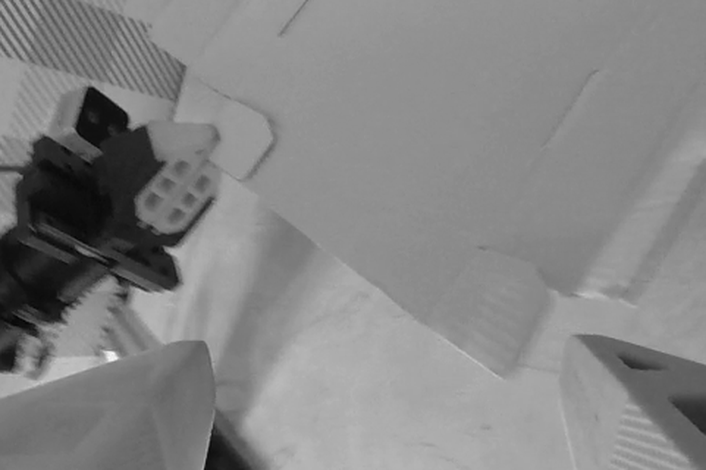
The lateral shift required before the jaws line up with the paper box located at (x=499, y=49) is 5.8 cm right.
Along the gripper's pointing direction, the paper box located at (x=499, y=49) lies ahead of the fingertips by 20.5 cm.
